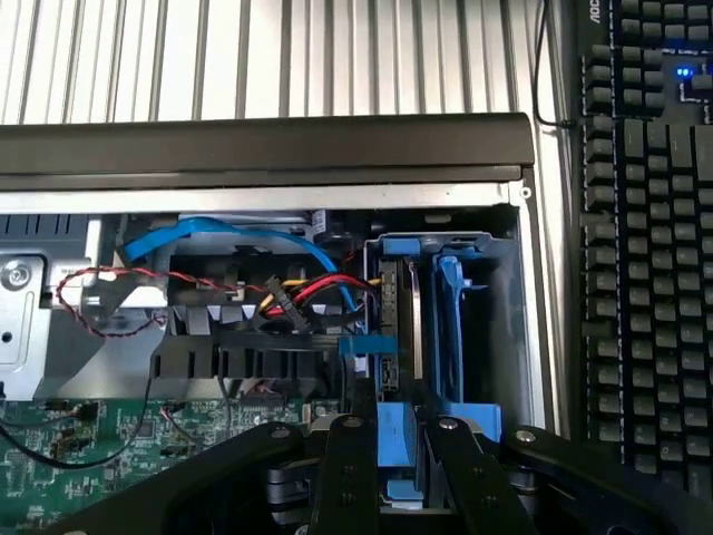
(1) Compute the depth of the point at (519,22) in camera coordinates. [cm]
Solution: Approx. 39.8 cm.
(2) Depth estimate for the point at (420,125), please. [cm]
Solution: Approx. 19.8 cm.
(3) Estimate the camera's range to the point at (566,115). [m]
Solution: Approx. 0.373 m.
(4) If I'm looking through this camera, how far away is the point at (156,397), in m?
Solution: Approx. 0.338 m.
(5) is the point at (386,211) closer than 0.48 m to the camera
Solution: Yep.
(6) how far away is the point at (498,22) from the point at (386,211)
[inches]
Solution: Approx. 12.4 in.
